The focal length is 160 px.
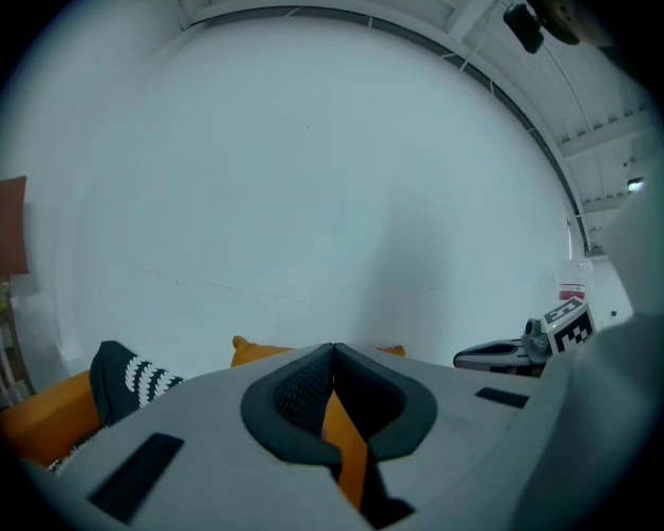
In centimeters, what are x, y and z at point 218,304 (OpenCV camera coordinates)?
(-26.9, 9.4, 33.2)

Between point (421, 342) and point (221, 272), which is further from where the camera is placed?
point (421, 342)

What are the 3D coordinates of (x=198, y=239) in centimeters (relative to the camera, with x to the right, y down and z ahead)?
(-32.6, -6.2, 32.6)

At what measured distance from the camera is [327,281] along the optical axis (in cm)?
36.8

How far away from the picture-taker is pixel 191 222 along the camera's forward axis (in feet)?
1.057

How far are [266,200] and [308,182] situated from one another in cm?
10.9

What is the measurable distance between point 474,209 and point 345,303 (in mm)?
559

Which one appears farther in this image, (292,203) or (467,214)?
(467,214)

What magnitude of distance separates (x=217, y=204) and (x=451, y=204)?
2.195 ft

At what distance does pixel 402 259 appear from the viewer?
395mm

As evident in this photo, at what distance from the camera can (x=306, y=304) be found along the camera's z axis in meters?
0.361

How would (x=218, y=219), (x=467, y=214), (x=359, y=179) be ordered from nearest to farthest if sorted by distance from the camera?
1. (x=218, y=219)
2. (x=359, y=179)
3. (x=467, y=214)

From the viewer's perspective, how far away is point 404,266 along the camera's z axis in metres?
0.395

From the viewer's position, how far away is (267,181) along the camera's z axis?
0.350 meters

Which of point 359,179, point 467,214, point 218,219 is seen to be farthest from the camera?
point 467,214

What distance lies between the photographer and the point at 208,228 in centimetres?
32.9

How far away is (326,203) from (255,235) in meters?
0.180

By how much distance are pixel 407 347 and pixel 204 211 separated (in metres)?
0.639

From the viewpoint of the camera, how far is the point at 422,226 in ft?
1.332

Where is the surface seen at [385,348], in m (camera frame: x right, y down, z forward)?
(0.141, 0.219, 0.386)

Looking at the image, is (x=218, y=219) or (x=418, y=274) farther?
(x=418, y=274)

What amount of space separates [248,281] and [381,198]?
1.262 feet

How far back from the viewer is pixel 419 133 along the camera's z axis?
0.418 m
